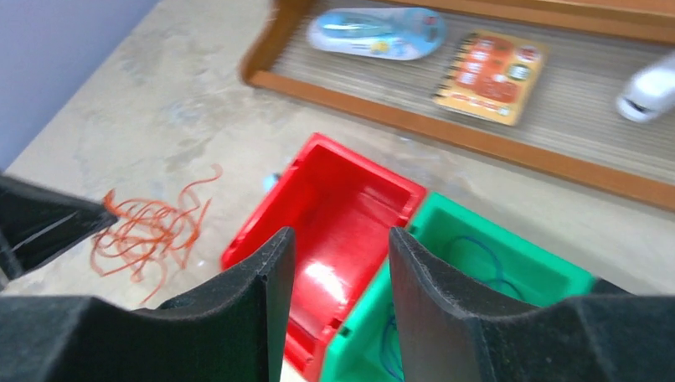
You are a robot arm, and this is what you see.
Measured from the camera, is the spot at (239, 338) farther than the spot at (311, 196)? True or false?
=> False.
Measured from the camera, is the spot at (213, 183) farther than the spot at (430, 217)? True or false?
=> True.
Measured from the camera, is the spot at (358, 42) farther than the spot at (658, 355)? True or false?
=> True.
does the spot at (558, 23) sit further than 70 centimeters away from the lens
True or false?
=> False.
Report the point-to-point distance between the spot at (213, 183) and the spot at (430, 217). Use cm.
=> 28.3
